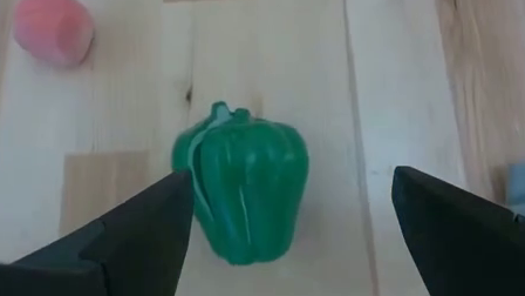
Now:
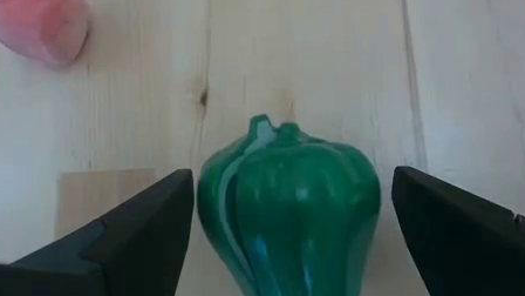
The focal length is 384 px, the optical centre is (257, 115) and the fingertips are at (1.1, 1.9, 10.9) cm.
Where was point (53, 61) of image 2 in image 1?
[64, 64]
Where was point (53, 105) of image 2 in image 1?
[62, 99]
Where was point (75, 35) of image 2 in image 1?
[83, 43]
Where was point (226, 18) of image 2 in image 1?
[207, 32]
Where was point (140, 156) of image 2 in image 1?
[136, 141]
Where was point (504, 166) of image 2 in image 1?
[419, 149]
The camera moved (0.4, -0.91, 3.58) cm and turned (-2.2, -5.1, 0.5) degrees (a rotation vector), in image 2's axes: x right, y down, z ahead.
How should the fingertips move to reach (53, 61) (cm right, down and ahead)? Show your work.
Match in image 1: (64, 64)
Lens distortion: small
With the camera's turn undone = (64, 64) rotated by (2.2, 5.1, -0.5) degrees = (104, 53)
Disparity in x = 104 − 53 = 51 px
Pixels from centre = 104 − 257 = -153 px
Depth = (focal length × move right − pixels from centre × move ahead) ÷ disparity = (384 × 0.4 − (-153) × 3.58) ÷ 51 = (153.6 − (-547.74)) ÷ 51 = 701.34 ÷ 51 = 13.8 cm
Right of the camera = (x − centre x) × depth ÷ focal length = (53 − 257) × 13.8 ÷ 384 = -7.3 cm
Down from the camera = (y − centre y) × depth ÷ focal length = (61 − 115) × 13.8 ÷ 384 = -1.9 cm
From the fingertips = (right, down, depth) − fingertips = (-7.3, -1.9, 13.8) − (1.1, 1.9, 10.9) = (-8.4, -3.8, 2.9) cm
Would closing now pinch that exact spot? no
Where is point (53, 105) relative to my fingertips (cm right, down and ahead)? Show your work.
Match in image 1: (62, 99)
Lens distortion: small
With the camera's turn undone = (62, 99) rotated by (2.2, 5.1, -0.5) degrees = (103, 87)
Disparity in x = 103 − 53 = 50 px
Pixels from centre = 103 − 257 = -154 px
Depth = (focal length × move right − pixels from centre × move ahead) ÷ disparity = (384 × 0.4 − (-154) × 3.58) ÷ 50 = (153.6 − (-551.32)) ÷ 50 = 704.92 ÷ 50 = 14.1 cm
Right of the camera = (x − centre x) × depth ÷ focal length = (53 − 257) × 14.1 ÷ 384 = -7.5 cm
Down from the camera = (y − centre y) × depth ÷ focal length = (105 − 115) × 14.1 ÷ 384 = -0.4 cm
From the fingertips = (right, down, depth) − fingertips = (-7.5, -0.4, 14.1) − (1.1, 1.9, 10.9) = (-8.6, -2.3, 3.2) cm
Would closing now pinch that exact spot? no
